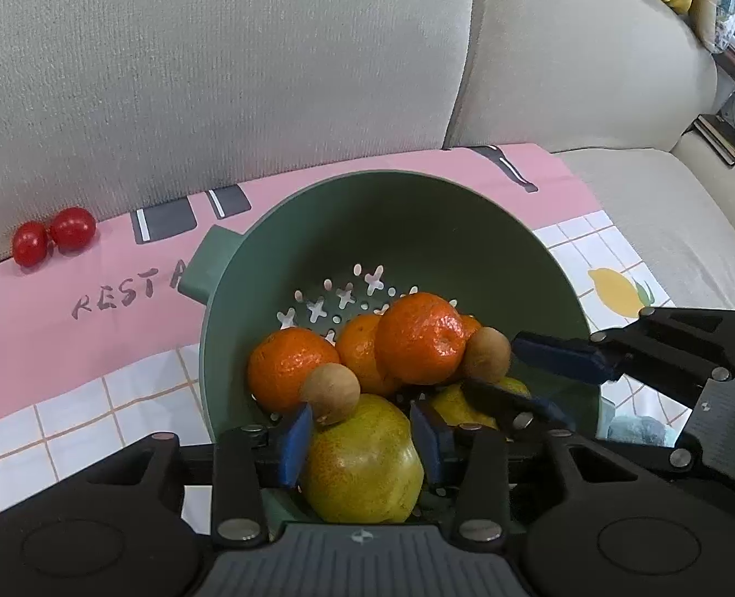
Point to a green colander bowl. (x=457, y=231)
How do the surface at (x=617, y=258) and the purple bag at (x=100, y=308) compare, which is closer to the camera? This image doesn't seem to have a purple bag in it.
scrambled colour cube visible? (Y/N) N.
